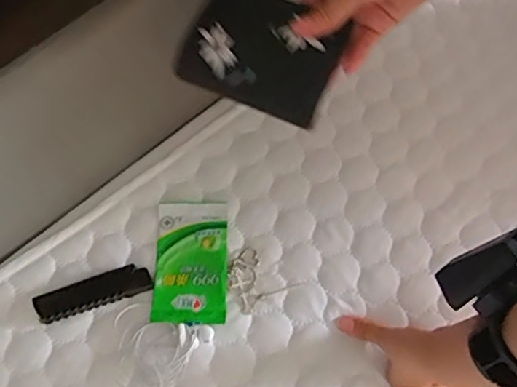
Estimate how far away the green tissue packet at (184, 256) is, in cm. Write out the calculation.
Endpoints: (191, 201), (187, 323)
True span ≈ 11.6 cm
Span in the image = √((191 − 187)² + (323 − 201)²) = 122 px
Focal length ≈ 550 px
Distance from the camera = focal length × true span ÷ span in the image = 550 × 11.6 ÷ 122 = 52.3 cm
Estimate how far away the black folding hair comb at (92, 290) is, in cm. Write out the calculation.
Endpoints: (36, 312), (149, 274)
True span ≈ 10.9 cm
Span in the image = √((149 − 36)² + (312 − 274)²) = 119 px
Distance from the camera = focal length × true span ÷ span in the image = 550 × 10.9 ÷ 119 = 50.4 cm
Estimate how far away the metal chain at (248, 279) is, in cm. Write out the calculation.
Endpoints: (244, 314), (305, 281)
True span ≈ 6.6 cm
Span in the image = √((305 − 244)² + (314 − 281)²) = 69 px
Distance from the camera = focal length × true span ÷ span in the image = 550 × 6.6 ÷ 69 = 52.6 cm
